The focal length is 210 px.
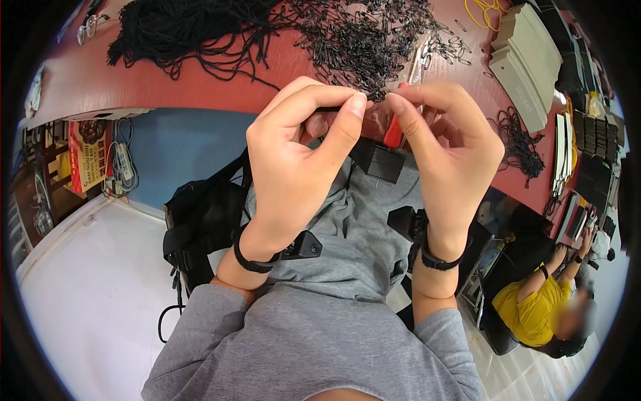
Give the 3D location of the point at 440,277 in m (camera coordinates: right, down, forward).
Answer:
(0.172, 0.105, 0.249)

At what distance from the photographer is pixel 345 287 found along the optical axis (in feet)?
0.992

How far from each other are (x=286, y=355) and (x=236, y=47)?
28.6 centimetres

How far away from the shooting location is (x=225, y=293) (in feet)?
0.759

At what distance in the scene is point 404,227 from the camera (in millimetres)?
216

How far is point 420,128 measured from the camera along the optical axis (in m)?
0.118

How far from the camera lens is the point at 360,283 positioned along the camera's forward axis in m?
0.318

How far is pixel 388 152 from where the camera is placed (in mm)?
178

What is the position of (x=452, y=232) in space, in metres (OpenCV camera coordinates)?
(0.106, 0.022, 0.141)

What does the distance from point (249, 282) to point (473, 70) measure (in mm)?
400

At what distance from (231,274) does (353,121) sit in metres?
0.245

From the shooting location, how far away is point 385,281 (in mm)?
412

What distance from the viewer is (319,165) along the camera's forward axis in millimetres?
123

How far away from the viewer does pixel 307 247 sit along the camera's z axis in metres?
0.235

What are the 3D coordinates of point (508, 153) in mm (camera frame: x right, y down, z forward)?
(246, -68, 179)

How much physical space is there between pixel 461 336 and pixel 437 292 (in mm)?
82
